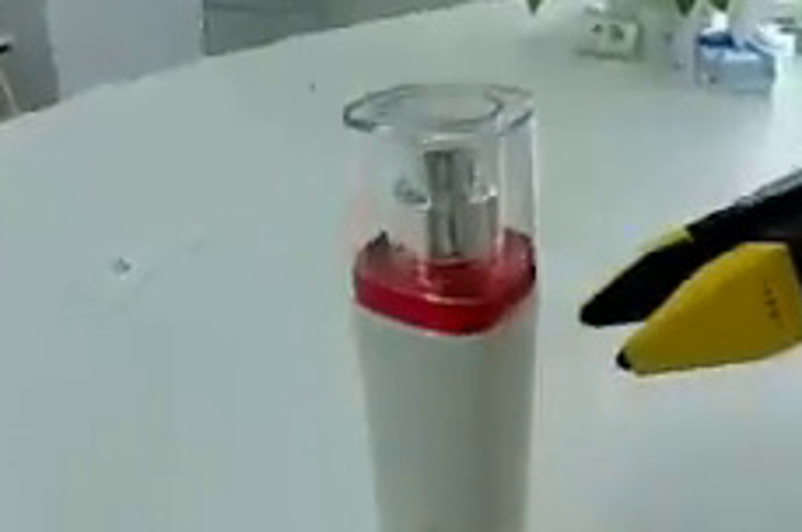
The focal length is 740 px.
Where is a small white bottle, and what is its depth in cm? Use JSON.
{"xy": [446, 201], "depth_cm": 16.3}
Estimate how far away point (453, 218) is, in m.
0.16
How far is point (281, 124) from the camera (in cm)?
73.3
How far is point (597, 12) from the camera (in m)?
1.02
